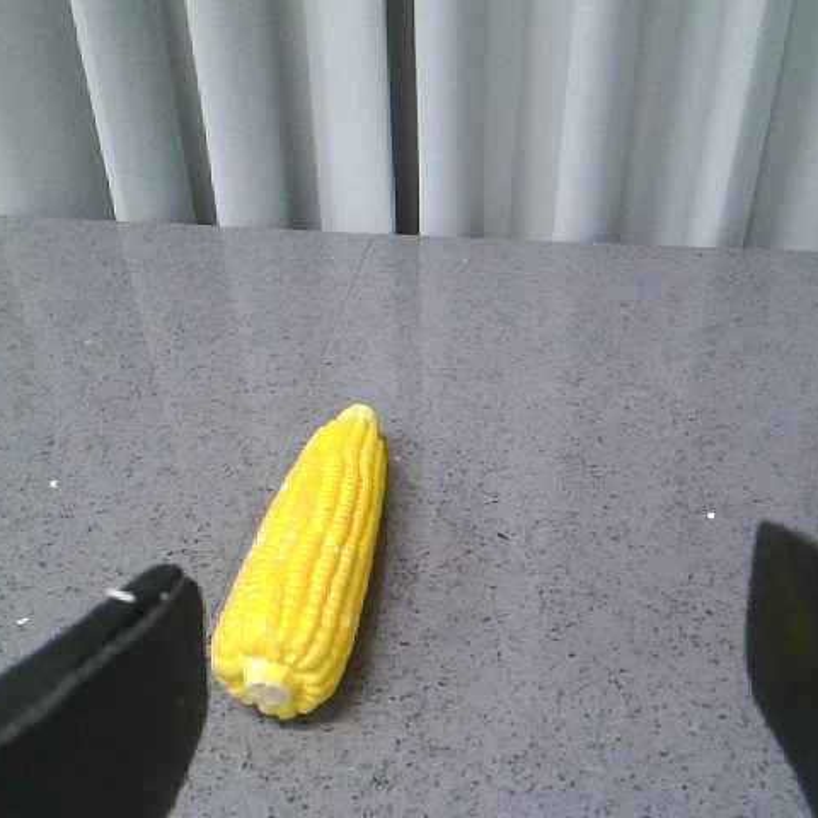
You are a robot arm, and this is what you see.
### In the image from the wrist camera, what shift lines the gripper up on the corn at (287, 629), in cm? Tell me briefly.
6.8cm to the left and 11.6cm down.

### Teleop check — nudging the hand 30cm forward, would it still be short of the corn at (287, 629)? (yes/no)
No

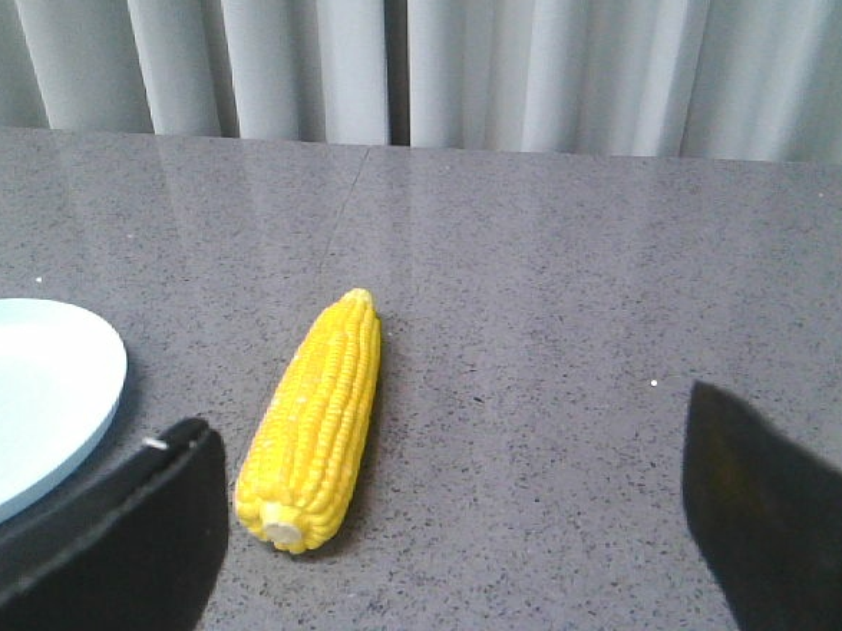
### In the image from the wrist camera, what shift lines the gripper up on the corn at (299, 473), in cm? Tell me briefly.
6.8cm to the left and 12.0cm down.

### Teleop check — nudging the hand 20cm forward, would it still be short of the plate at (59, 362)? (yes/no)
Yes

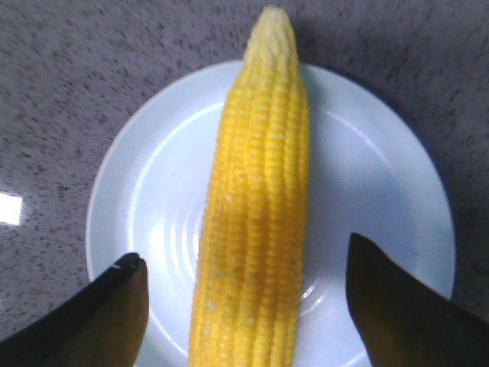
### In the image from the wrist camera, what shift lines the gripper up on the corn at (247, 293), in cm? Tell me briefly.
0.1cm to the left and 3.3cm down.

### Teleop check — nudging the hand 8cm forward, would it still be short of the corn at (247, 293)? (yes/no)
No

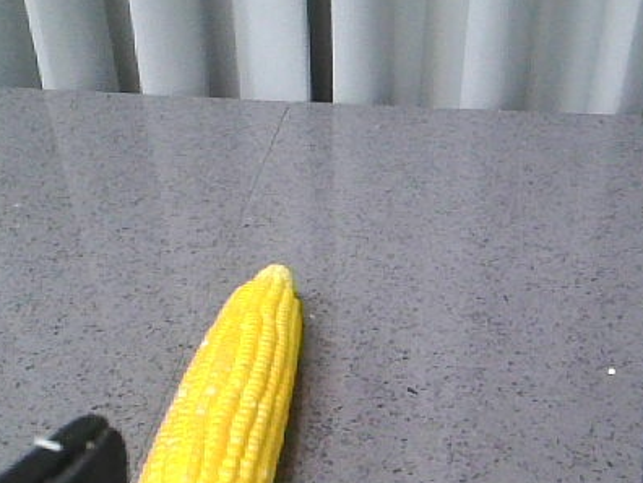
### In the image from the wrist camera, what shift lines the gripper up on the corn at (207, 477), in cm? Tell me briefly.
6.8cm to the left and 11.6cm down.

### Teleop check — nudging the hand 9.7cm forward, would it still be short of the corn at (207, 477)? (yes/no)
Yes

